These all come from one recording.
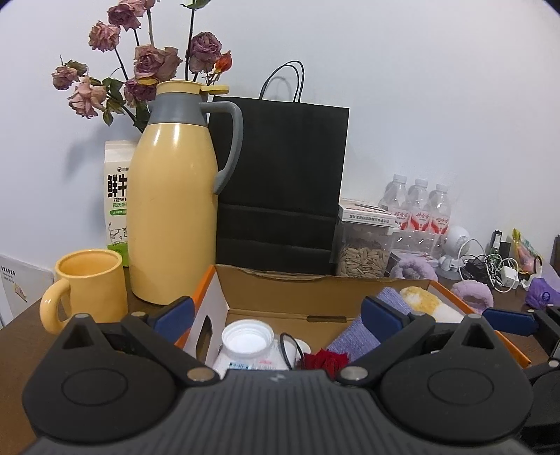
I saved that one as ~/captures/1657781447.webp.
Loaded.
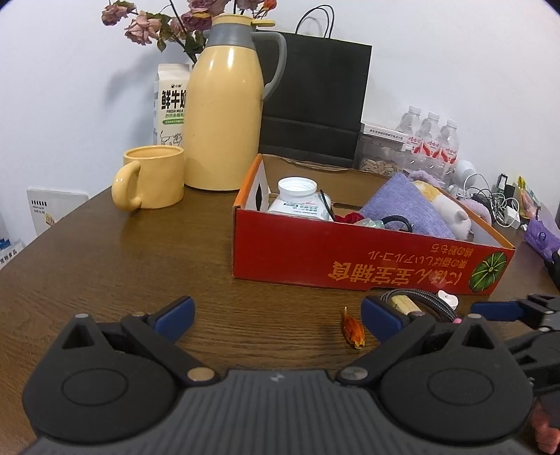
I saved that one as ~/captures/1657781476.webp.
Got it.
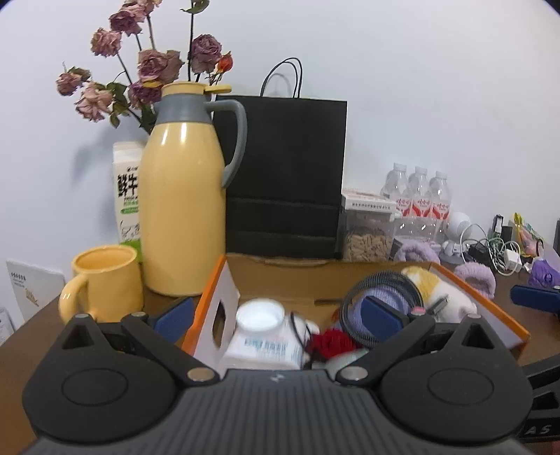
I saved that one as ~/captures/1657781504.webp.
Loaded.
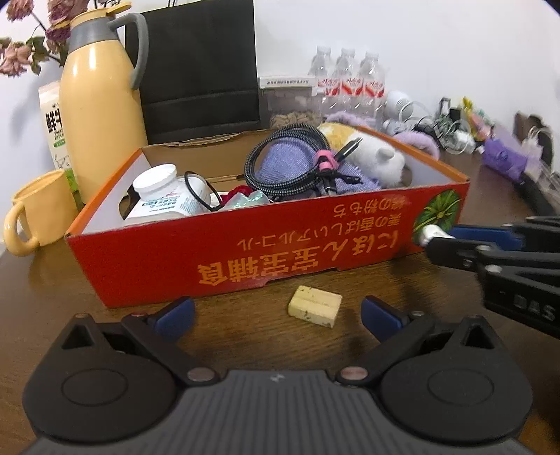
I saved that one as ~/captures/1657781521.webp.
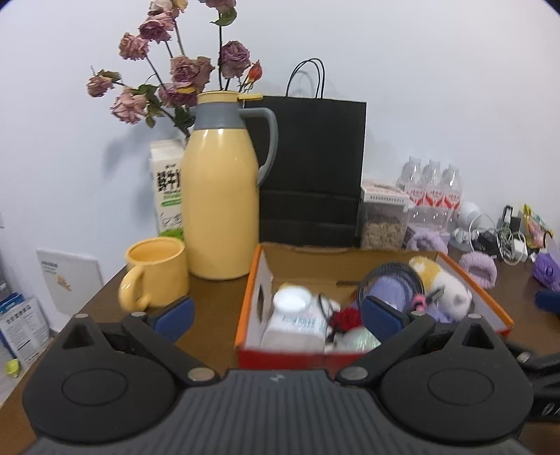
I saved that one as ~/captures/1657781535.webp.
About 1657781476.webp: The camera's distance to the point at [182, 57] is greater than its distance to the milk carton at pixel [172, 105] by 92 millimeters.
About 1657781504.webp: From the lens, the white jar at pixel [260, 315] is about 208 millimeters away.
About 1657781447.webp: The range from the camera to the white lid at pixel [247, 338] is 188 millimeters.
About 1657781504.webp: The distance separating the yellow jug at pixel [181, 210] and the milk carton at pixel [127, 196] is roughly 165 millimeters.
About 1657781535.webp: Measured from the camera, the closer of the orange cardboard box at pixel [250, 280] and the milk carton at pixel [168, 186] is the orange cardboard box.
